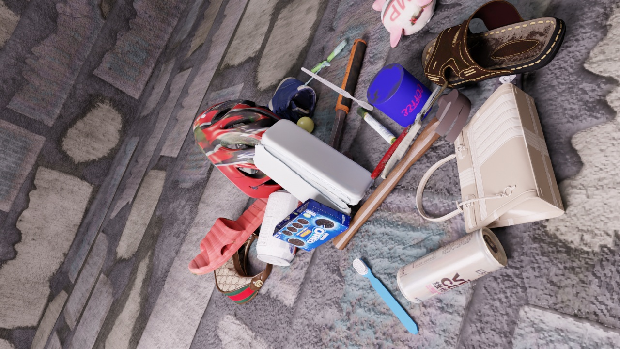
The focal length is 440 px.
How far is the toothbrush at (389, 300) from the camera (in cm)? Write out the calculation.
Edges: (354, 259), (417, 333)
Actual size across the view ≈ 14.6 cm
Size in the image = √((417 − 354)² + (333 − 259)²) = 97 px
Depth = focal length × actual size / size in the image = 440 × 14.6 / 97 = 66.2 cm
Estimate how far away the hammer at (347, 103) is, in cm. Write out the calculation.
Edges: (361, 39), (331, 147)
Actual size across the view ≈ 24.0 cm
Size in the image = √((361 − 331)² + (147 − 39)²) = 112 px
Depth = focal length × actual size / size in the image = 440 × 24.0 / 112 = 94.3 cm
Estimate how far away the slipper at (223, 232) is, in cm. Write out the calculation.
Edges: (263, 198), (195, 274)
Actual size across the view ≈ 22.7 cm
Size in the image = √((263 − 195)² + (274 − 198)²) = 102 px
Depth = focal length × actual size / size in the image = 440 × 22.7 / 102 = 97.9 cm
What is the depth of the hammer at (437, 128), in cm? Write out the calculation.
Edges: (461, 92), (342, 249)
Actual size across the view ≈ 31.8 cm
Size in the image = √((461 − 342)² + (249 − 92)²) = 197 px
Depth = focal length × actual size / size in the image = 440 × 31.8 / 197 = 71.0 cm
